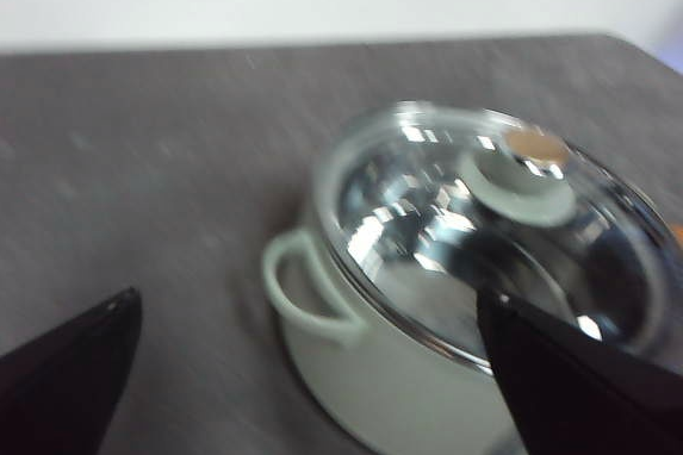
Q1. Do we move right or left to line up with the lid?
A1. right

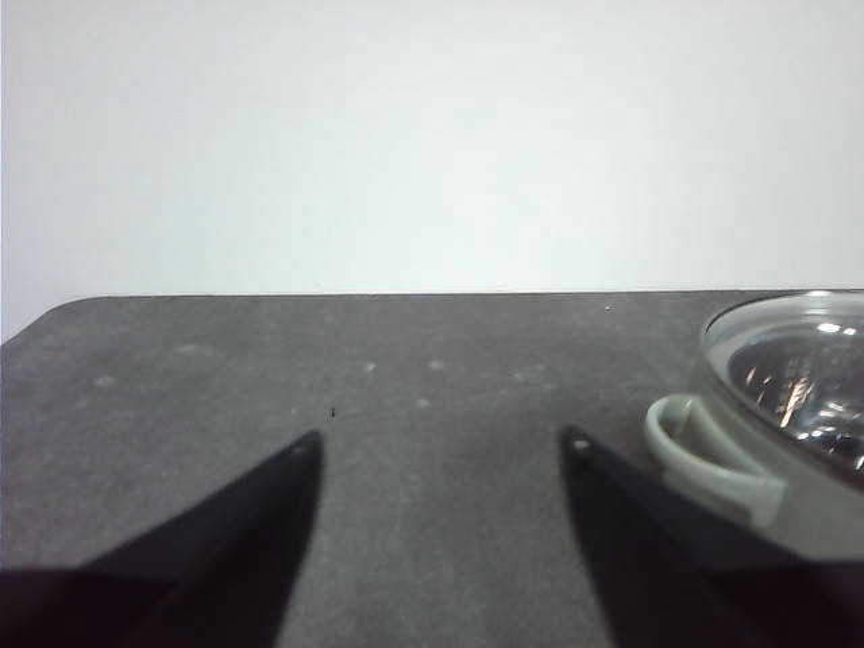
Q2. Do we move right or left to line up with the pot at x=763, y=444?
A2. right

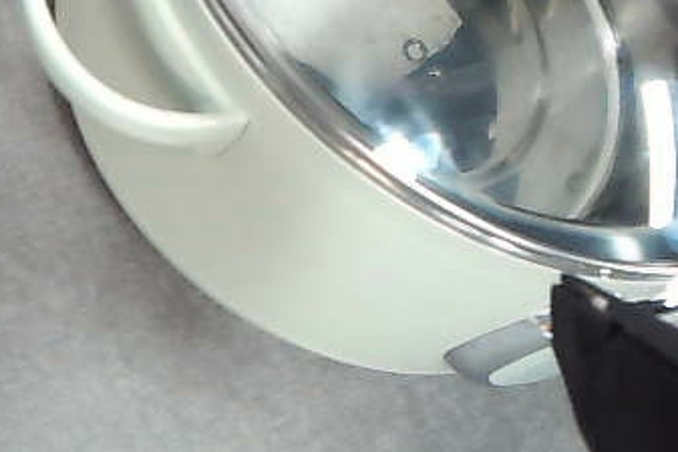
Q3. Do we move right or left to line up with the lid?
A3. right

